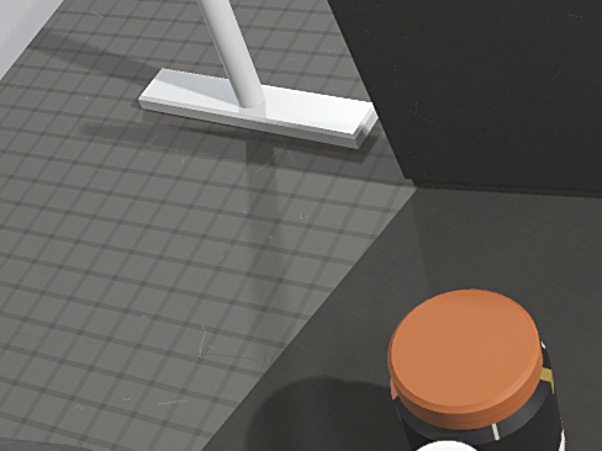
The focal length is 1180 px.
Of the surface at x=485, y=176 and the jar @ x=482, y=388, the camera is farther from the surface at x=485, y=176.
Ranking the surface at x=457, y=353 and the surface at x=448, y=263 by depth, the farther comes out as the surface at x=448, y=263.
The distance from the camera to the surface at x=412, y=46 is 55 cm.
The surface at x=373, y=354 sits 59 cm from the camera.
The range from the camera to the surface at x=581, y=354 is 56 cm.
